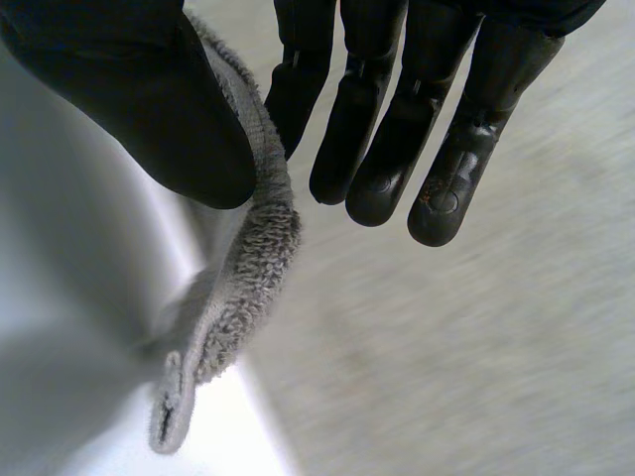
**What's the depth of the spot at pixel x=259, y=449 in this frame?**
Estimated at 51.9 cm.

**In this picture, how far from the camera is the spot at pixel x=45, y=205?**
Close to 36.3 cm.

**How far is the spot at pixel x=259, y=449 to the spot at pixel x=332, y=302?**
It's about 22.0 cm.

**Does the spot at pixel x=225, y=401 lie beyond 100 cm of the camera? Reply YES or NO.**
NO

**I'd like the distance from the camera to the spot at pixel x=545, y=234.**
Close to 53.4 cm.

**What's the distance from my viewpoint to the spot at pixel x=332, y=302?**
Depth: 57.6 cm.

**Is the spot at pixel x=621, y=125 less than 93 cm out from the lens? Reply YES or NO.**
YES

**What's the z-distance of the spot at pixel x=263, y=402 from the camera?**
It's about 58.3 cm away.

